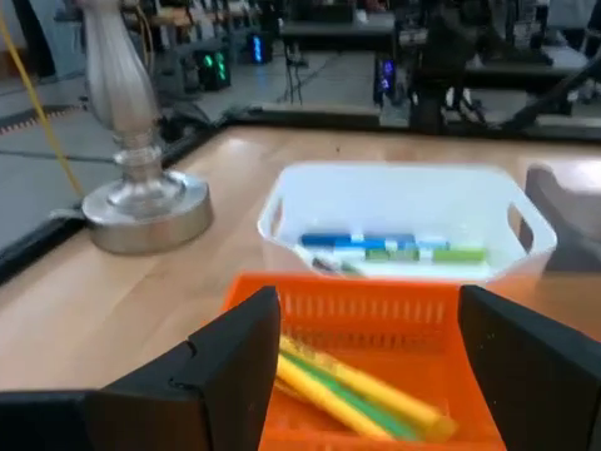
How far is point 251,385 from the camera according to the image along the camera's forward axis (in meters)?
0.081

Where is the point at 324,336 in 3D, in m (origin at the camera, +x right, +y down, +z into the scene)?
(0.017, 0.075, 0.275)

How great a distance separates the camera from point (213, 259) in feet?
1.273

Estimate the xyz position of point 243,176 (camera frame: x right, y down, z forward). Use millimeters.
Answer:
(-77, -67, 562)

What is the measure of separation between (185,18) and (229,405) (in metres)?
5.672

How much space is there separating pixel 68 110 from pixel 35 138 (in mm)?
946

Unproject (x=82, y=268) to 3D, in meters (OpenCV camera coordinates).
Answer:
(-0.199, 0.040, 0.382)

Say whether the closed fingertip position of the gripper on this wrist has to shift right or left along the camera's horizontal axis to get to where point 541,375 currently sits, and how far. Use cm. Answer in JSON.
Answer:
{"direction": "right", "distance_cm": 2.5}

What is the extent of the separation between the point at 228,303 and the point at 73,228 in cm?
26.9

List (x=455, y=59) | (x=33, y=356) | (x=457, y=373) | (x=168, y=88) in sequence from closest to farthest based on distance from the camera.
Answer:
(x=457, y=373) < (x=33, y=356) < (x=455, y=59) < (x=168, y=88)

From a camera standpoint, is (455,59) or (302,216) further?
(455,59)

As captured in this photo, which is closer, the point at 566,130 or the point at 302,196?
the point at 302,196

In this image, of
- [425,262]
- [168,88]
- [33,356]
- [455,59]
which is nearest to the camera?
[33,356]

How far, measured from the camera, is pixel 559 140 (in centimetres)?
63.3

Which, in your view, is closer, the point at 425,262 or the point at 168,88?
the point at 425,262

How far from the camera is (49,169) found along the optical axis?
120.37 inches

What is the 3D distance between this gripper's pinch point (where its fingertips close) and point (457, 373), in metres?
0.166

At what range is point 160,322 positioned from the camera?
12.38 inches

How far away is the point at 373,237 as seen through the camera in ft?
1.269

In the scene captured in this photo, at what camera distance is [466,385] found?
0.730 ft

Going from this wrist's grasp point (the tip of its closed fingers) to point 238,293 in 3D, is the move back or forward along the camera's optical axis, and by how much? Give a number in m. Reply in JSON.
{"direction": "forward", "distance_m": 0.149}

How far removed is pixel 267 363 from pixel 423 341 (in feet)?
0.654

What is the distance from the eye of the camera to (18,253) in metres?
0.386

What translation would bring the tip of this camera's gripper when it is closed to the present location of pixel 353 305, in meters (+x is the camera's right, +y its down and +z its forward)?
(0.017, 0.031, 0.153)

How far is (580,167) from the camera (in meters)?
0.555

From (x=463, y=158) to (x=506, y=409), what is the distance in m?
0.570

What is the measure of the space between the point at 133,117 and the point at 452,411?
35.0cm
